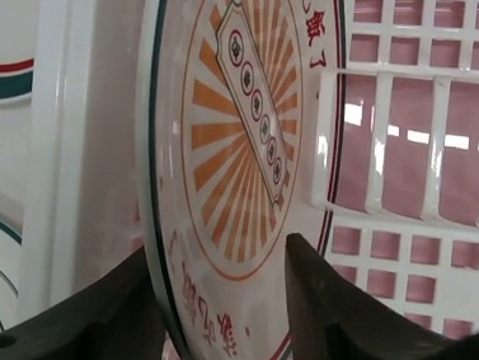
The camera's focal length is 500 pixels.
Is the white plate at (244, 27) still farther away than 10 centimeters along the line the tool tip is pointing? Write 1 for yes and 0 for no.
0
How far is the white plate at (244, 27) displaced sideways from the gripper fingers (cm)?
0.5 centimeters to the right
